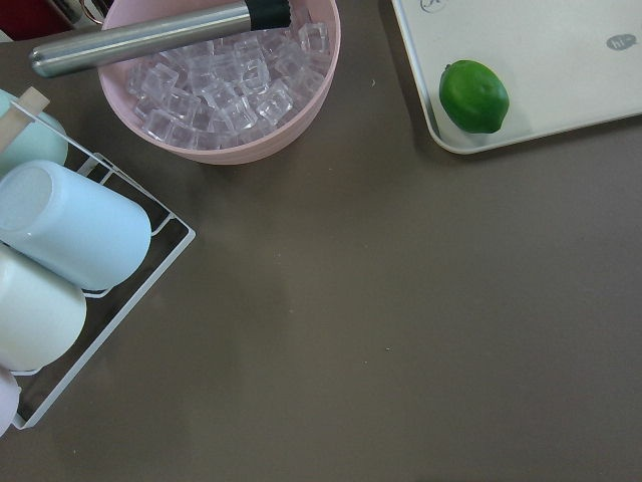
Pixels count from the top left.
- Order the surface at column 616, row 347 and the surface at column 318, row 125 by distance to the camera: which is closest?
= surface at column 616, row 347
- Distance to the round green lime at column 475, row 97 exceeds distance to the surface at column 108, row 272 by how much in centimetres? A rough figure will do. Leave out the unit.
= 7
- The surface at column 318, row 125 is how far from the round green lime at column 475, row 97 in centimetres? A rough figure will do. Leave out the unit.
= 15
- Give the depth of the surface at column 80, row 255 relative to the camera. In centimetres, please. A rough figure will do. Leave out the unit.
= 31
